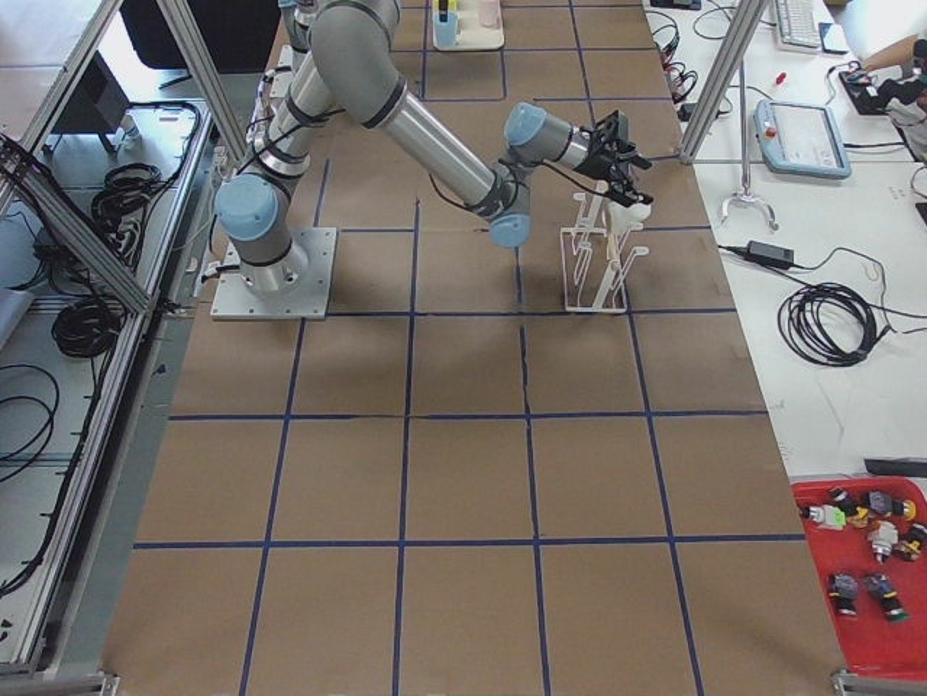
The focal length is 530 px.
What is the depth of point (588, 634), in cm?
87.3
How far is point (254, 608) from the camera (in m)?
0.896
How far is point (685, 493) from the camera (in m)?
0.980
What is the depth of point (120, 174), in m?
2.305
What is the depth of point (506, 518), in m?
0.964
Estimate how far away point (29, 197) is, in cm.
146.0
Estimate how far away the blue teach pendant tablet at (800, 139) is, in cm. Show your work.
Endpoints: (758, 135), (842, 143)
True span ≈ 23.3 cm
Span in pixels = √((842 - 758)² + (143 - 135)²) = 84 px
Distance from the camera = focal length × true span / span in pixels = 530 × 23.3 / 84 = 147.0 cm
